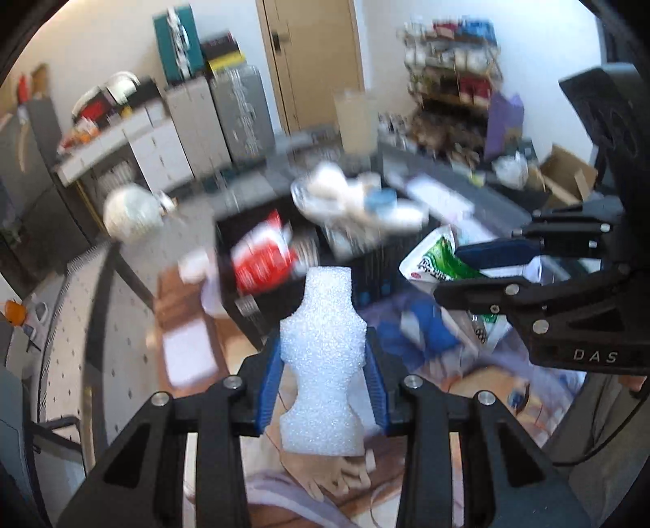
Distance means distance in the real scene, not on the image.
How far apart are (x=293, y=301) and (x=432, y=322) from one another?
122 millimetres

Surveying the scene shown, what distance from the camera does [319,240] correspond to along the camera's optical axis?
10.60 inches

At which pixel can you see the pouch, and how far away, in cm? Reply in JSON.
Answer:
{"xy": [431, 260], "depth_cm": 14.3}

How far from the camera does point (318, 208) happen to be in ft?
0.64

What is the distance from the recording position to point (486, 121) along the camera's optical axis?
1.09 m

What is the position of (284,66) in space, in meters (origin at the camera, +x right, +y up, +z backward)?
(-0.332, 1.754, -1.603)

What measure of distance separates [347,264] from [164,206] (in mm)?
453

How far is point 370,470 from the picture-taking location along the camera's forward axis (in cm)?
12.7

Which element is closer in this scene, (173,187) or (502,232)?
(502,232)

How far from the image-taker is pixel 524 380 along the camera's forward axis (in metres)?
0.14

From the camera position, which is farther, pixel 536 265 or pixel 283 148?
pixel 283 148

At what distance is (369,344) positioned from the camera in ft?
0.34

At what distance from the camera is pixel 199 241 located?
339 millimetres

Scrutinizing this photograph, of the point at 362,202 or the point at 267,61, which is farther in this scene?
the point at 267,61

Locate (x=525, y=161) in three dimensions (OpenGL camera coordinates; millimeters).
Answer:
(595, 319, -502)

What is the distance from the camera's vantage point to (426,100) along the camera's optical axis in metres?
1.41

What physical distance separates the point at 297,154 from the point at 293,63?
1.88 m

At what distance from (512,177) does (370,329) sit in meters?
0.75
